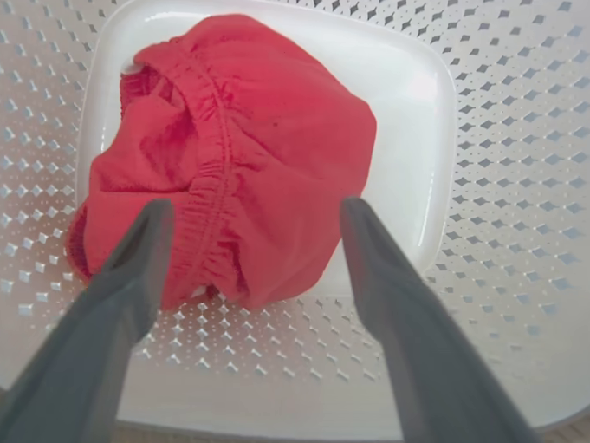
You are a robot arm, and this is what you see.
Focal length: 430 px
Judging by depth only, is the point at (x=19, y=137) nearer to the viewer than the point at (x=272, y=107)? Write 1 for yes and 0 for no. 1
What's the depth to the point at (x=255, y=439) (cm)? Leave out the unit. 15.0
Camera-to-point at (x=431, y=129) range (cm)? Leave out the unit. 31.7
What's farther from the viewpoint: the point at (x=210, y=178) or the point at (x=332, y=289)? point at (x=332, y=289)
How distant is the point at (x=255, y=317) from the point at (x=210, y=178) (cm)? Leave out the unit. 9.2
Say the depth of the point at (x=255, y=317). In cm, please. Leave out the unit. 25.0
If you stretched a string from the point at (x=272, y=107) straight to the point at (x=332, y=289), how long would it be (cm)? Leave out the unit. 13.9
